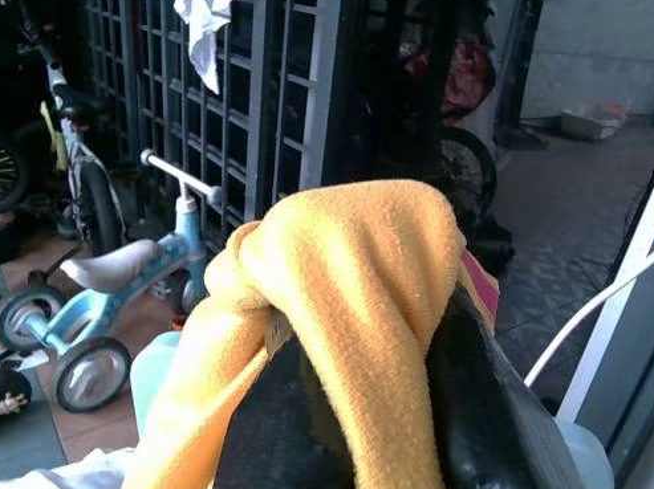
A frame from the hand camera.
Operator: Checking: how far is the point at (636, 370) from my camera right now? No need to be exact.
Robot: Along the camera's viewing axis, the point at (636, 370) is 640 millimetres out.
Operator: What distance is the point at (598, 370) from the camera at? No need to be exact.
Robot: The camera depth at the point at (598, 370) is 679 millimetres.
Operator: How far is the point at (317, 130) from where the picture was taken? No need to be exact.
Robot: The distance from the camera to the point at (317, 130) is 1062 millimetres.
